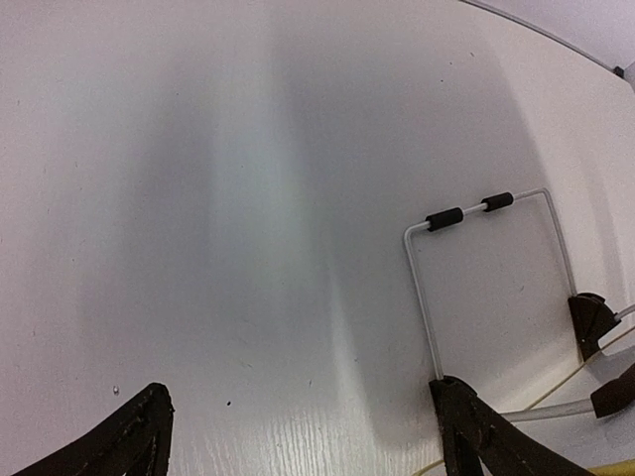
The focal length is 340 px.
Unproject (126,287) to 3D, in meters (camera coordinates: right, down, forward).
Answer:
(-0.103, 0.031, 0.169)

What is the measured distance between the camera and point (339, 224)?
0.20m

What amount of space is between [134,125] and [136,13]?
0.12 m

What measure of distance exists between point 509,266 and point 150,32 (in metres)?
0.33

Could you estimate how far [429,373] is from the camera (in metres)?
0.19

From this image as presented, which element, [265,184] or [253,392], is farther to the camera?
[265,184]

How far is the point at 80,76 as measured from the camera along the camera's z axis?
0.644 feet

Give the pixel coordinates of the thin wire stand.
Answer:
(444, 218)

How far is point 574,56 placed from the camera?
1.152 ft

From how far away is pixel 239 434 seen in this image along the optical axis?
16.0cm

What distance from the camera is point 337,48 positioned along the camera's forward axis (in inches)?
9.57

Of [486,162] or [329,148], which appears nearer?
[329,148]

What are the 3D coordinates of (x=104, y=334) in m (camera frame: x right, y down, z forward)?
(-0.114, 0.058, 0.160)

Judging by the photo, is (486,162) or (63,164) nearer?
(63,164)

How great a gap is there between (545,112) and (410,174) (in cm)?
21.0

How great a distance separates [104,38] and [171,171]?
0.15m

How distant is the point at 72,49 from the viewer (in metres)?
0.20

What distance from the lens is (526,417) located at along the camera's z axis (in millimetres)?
191
